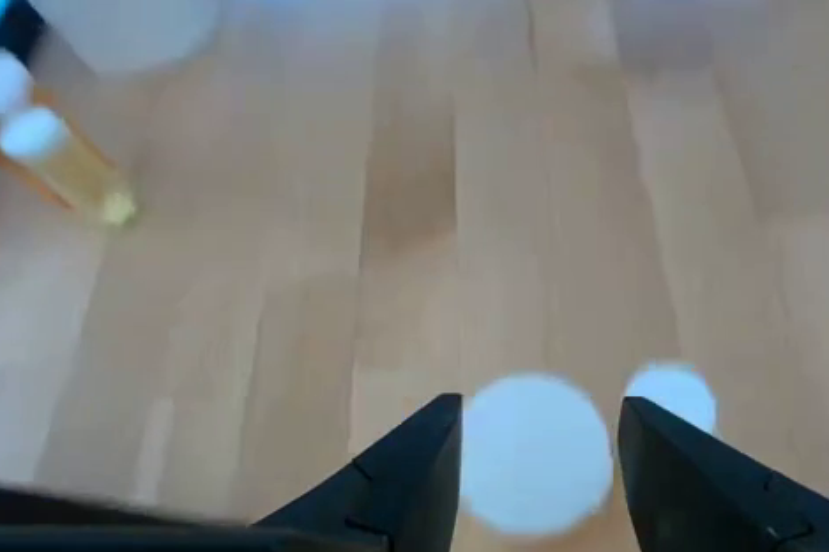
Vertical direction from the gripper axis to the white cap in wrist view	down
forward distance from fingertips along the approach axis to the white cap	0.036m
